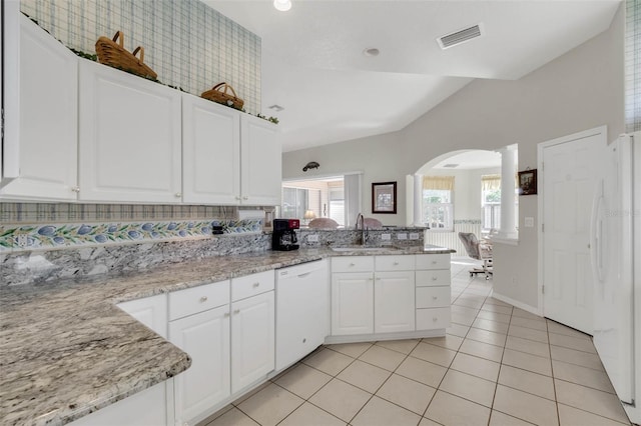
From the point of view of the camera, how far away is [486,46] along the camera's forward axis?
2719 millimetres

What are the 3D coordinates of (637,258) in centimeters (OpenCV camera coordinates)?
(183, 26, 165)

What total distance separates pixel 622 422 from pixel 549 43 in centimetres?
314

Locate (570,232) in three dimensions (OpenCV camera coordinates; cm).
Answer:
(265, 21, 302)

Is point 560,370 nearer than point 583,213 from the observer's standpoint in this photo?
Yes

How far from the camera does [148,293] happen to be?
1363 millimetres

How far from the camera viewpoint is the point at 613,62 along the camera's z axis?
8.09ft

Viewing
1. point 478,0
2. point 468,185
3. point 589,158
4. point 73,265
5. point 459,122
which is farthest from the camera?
point 468,185

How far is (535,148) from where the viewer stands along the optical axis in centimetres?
339

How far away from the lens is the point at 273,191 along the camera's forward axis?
2533 mm

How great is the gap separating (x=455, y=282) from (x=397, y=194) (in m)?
1.98

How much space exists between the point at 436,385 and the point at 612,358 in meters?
1.10

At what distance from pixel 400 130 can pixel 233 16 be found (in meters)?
4.19

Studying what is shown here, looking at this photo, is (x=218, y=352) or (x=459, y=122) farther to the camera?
(x=459, y=122)

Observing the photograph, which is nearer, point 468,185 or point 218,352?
point 218,352

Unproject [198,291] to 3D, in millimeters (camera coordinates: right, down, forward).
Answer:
(-669, 432, 1564)

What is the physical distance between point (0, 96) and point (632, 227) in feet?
9.06

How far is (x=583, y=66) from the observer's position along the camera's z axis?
9.25 feet

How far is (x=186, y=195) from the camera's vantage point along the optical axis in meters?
1.89

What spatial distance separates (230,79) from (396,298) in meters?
2.50

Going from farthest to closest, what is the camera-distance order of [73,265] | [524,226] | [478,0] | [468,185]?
[468,185], [524,226], [478,0], [73,265]

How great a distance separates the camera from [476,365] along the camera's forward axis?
89.8 inches

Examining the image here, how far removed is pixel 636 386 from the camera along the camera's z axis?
5.38ft
